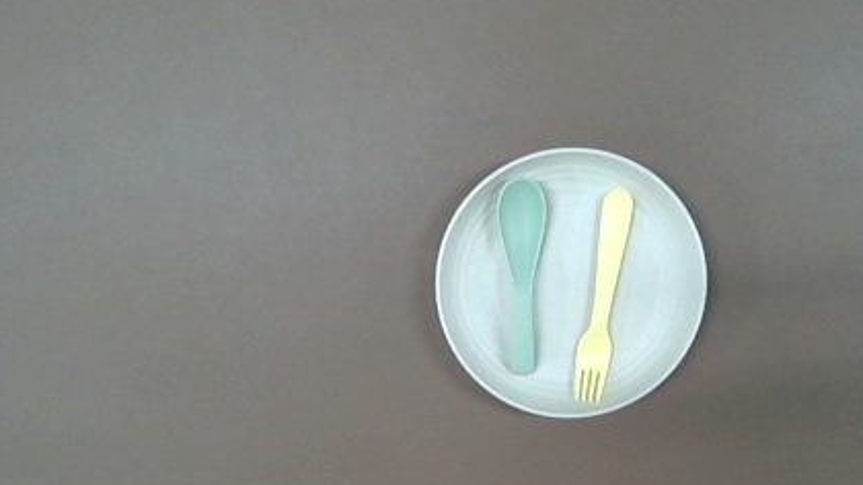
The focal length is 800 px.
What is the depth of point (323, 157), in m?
0.60
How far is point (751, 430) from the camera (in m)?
0.63
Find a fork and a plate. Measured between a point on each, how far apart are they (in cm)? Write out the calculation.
Fork: pixel (603, 290), depth ≈ 60.3 cm
Plate: pixel (660, 296), depth ≈ 60.9 cm
Difference in the image plane ≈ 4.5 cm
Depth difference = 60.9 − 60.3 = 0.6 cm
Total distance = √(difference in the image plane² + depth difference²) = √(4.5² + 0.6²) = 4.5 cm
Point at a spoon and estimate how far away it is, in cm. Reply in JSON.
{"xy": [518, 272], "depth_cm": 59.6}
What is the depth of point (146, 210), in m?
0.61
